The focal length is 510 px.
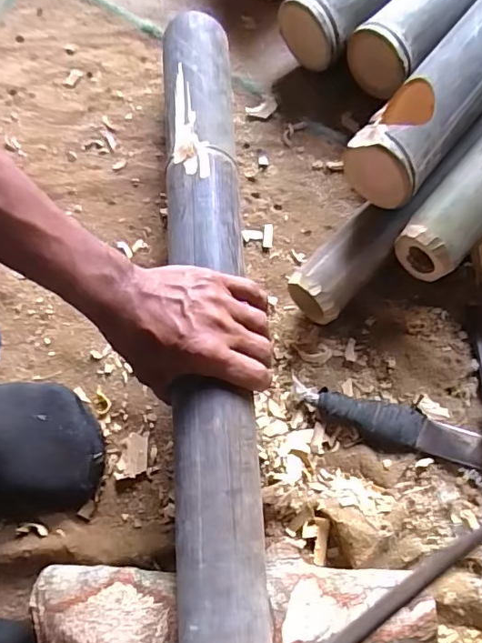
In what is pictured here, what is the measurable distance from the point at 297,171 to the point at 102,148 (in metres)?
0.22

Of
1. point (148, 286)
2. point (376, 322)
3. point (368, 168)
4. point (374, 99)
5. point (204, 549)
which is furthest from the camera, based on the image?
point (374, 99)

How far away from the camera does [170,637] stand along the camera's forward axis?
1.248 ft

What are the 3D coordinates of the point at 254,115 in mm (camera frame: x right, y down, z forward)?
(18, -229, 610)

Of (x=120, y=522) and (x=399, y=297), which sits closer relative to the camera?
(x=120, y=522)

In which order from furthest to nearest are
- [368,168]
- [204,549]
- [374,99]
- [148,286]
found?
[374,99] > [368,168] > [148,286] > [204,549]

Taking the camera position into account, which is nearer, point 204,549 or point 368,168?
point 204,549

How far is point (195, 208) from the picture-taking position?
47.9 centimetres

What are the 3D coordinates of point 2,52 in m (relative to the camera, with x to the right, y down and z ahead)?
(-0.273, -0.305, 0.653)

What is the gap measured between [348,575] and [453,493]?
0.14 m

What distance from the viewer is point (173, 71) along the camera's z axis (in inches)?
21.57

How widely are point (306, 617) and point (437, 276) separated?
326 mm

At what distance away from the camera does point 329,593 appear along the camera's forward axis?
38.3 cm

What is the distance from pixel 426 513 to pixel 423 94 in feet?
1.26

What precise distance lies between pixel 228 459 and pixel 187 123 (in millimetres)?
326

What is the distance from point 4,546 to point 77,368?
0.584 ft

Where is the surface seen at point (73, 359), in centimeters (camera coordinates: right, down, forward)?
(-16.9, 4.3, 52.9)

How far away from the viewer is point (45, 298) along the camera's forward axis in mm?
552

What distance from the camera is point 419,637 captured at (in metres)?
0.36

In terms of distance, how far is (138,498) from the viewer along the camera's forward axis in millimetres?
481

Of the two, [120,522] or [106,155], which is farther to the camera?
[106,155]

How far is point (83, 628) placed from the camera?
0.39 metres

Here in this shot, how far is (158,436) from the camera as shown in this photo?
497 mm
